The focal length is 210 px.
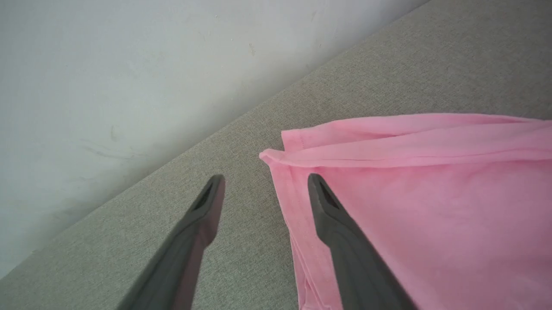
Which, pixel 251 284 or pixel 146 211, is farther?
pixel 146 211

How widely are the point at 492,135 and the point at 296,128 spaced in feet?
0.575

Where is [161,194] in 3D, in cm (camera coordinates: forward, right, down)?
(23.1, -12.3, 5.0)

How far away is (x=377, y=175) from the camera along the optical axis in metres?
0.182

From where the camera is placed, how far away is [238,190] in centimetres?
21.4

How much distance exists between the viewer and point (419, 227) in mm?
153

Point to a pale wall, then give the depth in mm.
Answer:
[108, 65], 204 mm

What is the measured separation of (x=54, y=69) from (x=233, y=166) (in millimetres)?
187

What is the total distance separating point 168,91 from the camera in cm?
26.4

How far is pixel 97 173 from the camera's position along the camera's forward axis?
0.312m

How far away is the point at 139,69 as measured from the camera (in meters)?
0.222

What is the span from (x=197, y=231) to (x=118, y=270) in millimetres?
205

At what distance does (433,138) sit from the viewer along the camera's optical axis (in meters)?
0.181

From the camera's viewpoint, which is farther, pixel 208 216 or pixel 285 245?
pixel 285 245

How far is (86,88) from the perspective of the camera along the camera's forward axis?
0.210 meters

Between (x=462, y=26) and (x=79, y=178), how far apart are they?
566 mm

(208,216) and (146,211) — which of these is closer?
(208,216)

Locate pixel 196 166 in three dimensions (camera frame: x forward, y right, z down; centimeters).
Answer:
(23.8, -8.8, 2.0)
